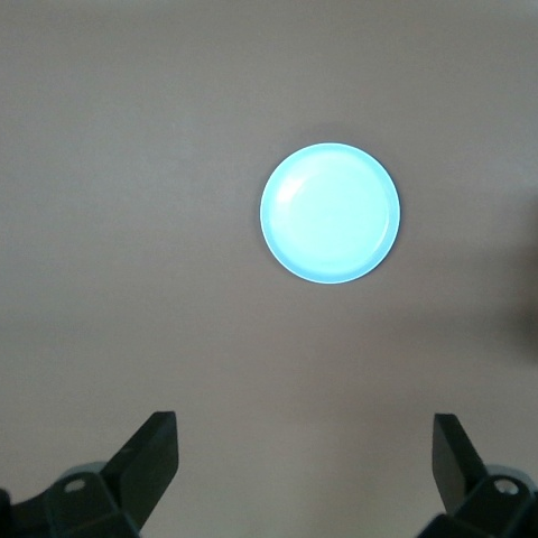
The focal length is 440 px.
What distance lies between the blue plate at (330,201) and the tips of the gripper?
Around 448 mm, I'd say.

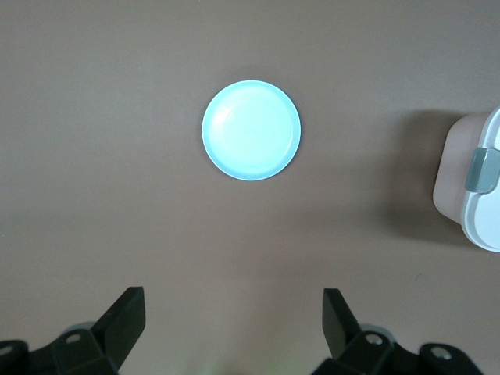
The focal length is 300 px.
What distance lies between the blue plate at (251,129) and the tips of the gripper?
Around 448 mm, I'd say.

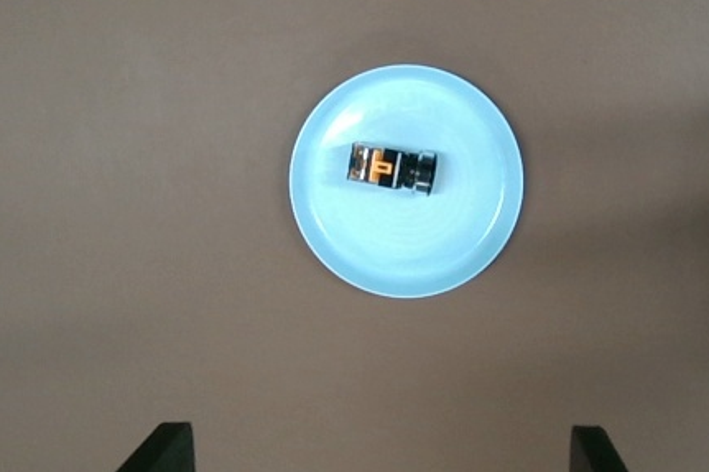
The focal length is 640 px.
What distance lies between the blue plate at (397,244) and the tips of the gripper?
Around 362 mm, I'd say.

